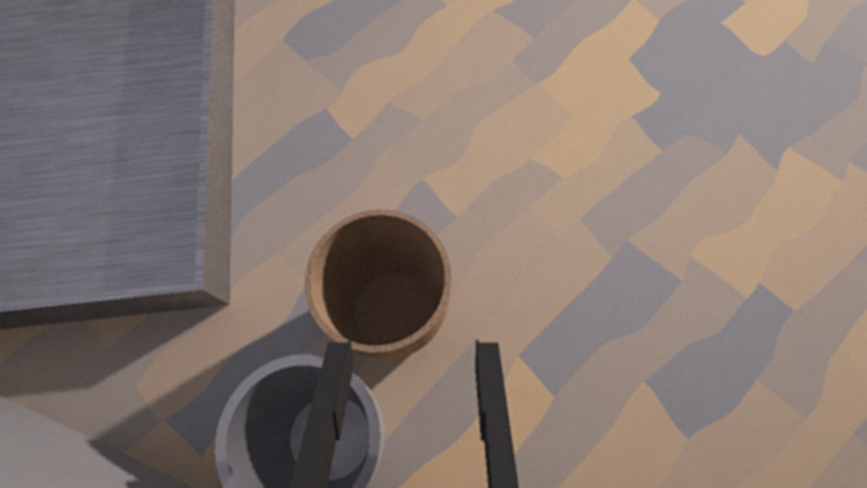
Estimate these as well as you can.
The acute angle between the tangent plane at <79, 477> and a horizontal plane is 90 degrees.
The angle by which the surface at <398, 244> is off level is 84 degrees.
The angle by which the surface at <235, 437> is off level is 88 degrees.
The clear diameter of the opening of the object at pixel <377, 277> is 0.047 m.
